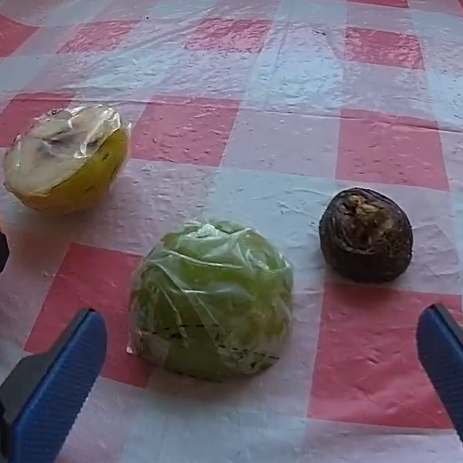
If the column index for the yellow-green fruit seen at (63, 165) were accidentally copied from the dark fruit seen at (366, 240), would it be too large or too small, with columns numbered left to right? Answer: too large
Sweeping your gaze from the left side of the picture, which of the dark fruit seen at (366, 240) or the yellow-green fruit seen at (63, 165) would you notice later? Answer: the dark fruit
Suppose the gripper picks items starting from the bottom of the frame and working up. Which of the yellow-green fruit seen at (63, 165) or the dark fruit seen at (366, 240) does it pick second? Answer: the yellow-green fruit
